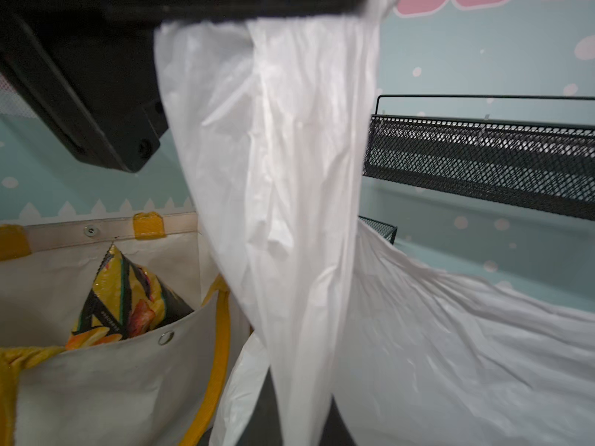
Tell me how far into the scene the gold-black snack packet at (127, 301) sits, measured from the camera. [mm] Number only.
219
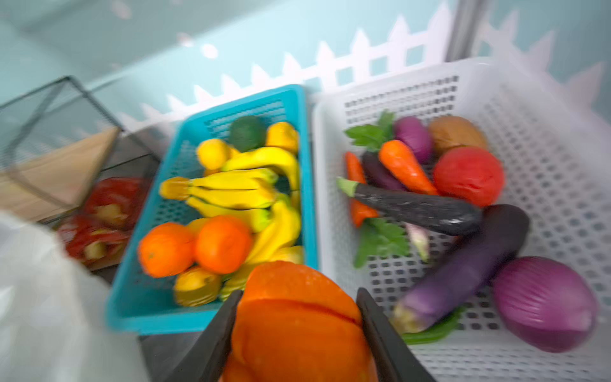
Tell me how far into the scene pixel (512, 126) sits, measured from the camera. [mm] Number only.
268
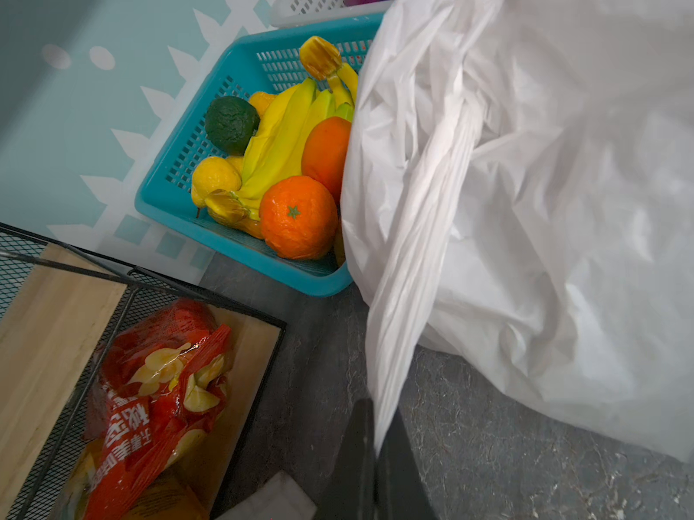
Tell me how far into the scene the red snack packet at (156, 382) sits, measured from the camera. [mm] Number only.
286
